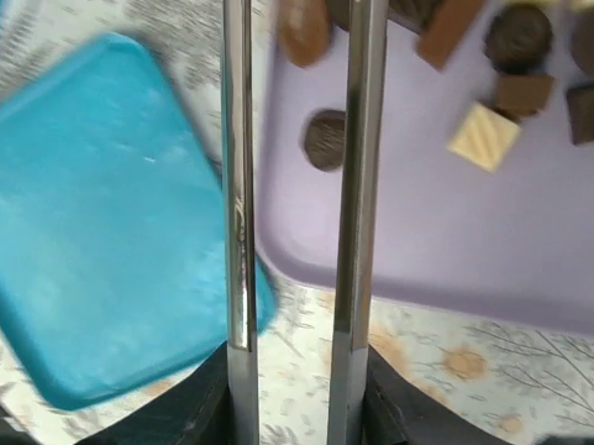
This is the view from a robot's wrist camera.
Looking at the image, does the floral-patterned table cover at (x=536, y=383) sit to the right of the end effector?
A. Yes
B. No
A. Yes
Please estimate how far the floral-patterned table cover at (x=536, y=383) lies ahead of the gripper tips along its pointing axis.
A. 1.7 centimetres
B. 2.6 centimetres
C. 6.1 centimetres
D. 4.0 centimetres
C. 6.1 centimetres
